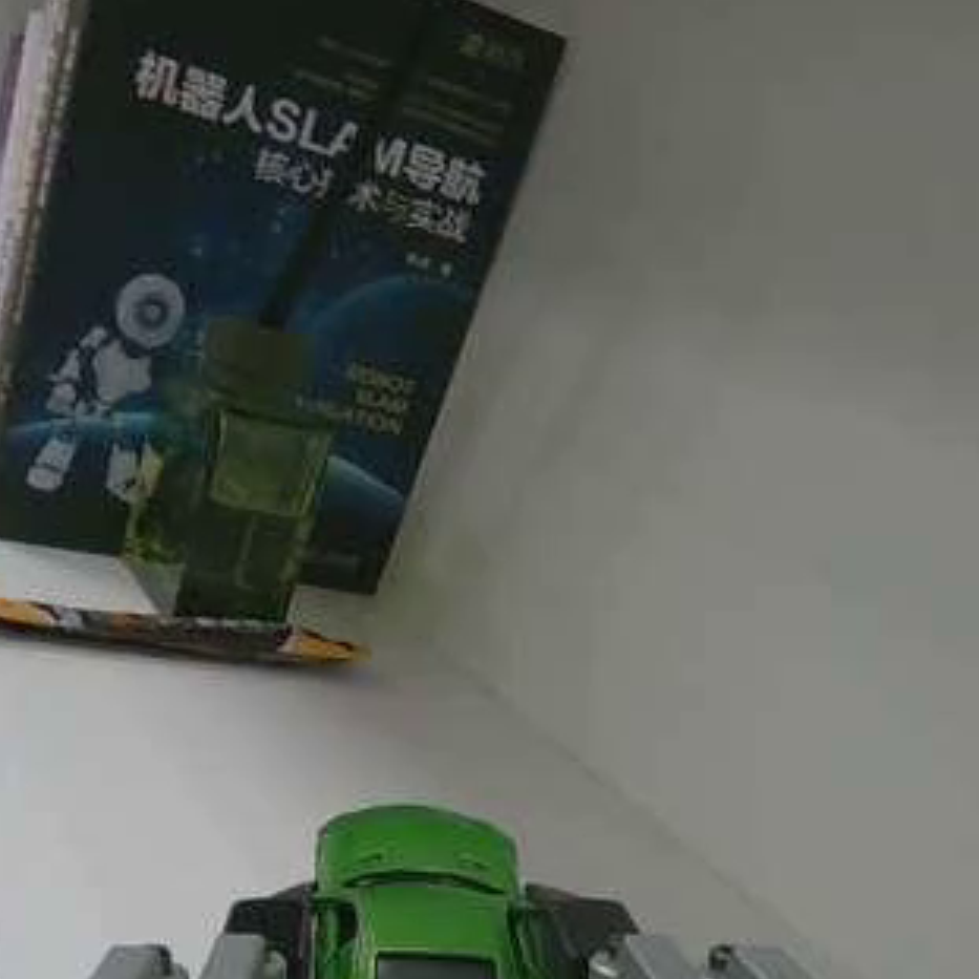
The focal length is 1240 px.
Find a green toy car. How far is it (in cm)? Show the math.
Position in the image: (423, 920)
Opposite edges: (313, 920), (536, 920)
Size in the image = 536 - 313 = 223 px
Actual size: about 3.6 cm
Distance = focal length * actual size / size in the image = 1240 * 3.6 / 223 = 20.0 cm
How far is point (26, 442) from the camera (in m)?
0.51
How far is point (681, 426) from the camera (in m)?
0.43
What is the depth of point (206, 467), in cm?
45.6
